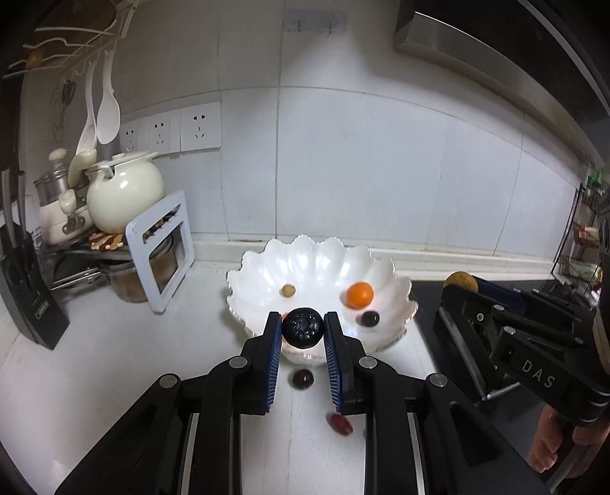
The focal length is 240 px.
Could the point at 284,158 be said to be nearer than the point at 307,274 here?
Yes

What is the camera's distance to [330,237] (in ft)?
1.52

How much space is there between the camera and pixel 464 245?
0.49 m

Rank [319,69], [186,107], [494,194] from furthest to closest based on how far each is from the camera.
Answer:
[494,194] > [186,107] > [319,69]

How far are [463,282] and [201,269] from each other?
472 millimetres

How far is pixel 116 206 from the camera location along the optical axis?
0.28 m

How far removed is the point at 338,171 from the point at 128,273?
1.378ft

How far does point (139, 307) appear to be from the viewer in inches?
13.98

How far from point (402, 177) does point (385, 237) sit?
13.6 centimetres

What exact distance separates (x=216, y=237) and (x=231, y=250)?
0.150 ft

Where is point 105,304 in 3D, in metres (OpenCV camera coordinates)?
(-0.399, 0.093, 0.342)

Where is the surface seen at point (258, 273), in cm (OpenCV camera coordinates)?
(-7.5, 2.5, 39.5)

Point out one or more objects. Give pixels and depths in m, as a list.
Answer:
- blueberry [303, 328]: 0.117 m
- bowl [389, 267]: 0.398 m
- counter [114, 362]: 0.245 m

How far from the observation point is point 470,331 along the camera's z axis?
0.918 ft

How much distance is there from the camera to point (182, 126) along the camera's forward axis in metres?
0.36

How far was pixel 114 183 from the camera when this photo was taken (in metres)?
0.27

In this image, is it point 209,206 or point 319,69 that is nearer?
point 319,69

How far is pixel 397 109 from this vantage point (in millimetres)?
344
